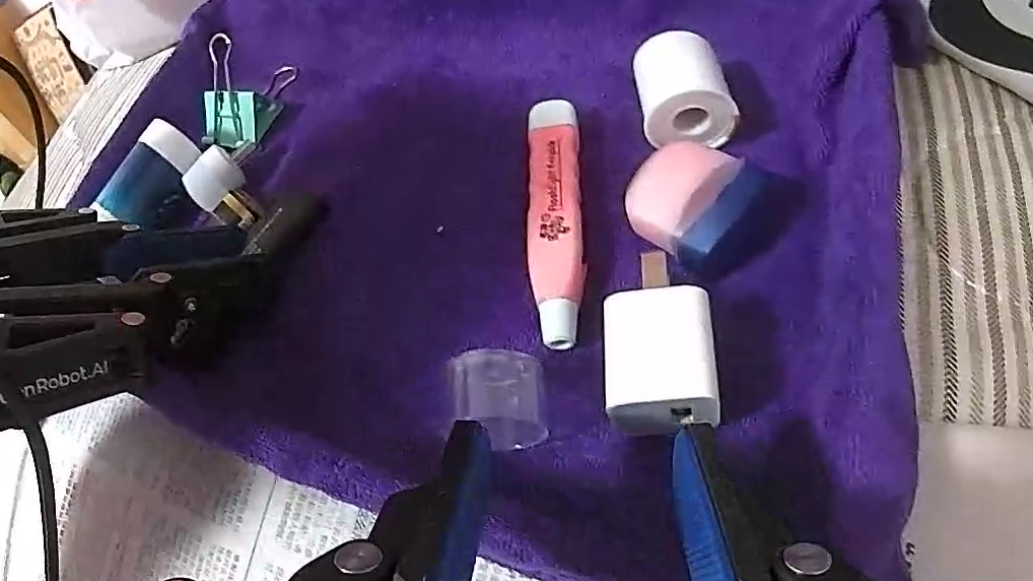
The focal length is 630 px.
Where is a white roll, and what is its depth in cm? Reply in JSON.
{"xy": [684, 101], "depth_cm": 17.9}
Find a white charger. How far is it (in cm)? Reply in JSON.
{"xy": [657, 329], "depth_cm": 14.3}
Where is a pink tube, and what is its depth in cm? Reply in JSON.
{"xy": [555, 252], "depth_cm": 17.6}
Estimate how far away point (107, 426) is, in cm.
20.0
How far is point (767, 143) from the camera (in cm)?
19.4
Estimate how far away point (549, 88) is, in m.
0.226
